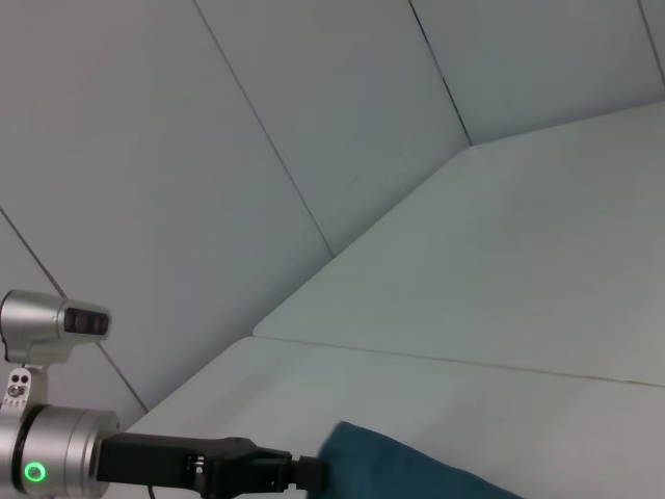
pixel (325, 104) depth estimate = 1.067m
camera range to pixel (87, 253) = 0.855m
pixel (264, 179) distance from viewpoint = 1.005m
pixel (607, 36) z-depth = 0.938m
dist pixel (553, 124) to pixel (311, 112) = 0.413m
